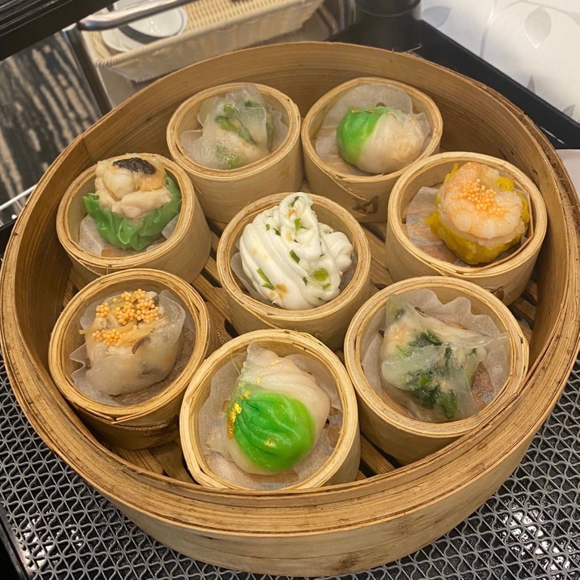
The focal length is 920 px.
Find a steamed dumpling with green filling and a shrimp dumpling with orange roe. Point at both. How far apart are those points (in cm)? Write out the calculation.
Steamed dumpling with green filling: pixel (274, 414), depth ≈ 37.0 cm
Shrimp dumpling with orange roe: pixel (479, 213), depth ≈ 41.3 cm
Gap across the image ≈ 12.4 cm
Depth gap = 41.3 − 37.0 = 4.3 cm
Straight-line distance = √(gap across the image² + depth gap²) = √(12.4² + 4.3²) = 13.1 cm
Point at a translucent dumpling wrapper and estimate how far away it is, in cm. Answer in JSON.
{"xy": [431, 362], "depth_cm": 38.5}
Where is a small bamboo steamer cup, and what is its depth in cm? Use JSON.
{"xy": [390, 412], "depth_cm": 37.6}
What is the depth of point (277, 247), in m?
0.41
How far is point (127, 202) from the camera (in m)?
0.44
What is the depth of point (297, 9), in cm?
55.8
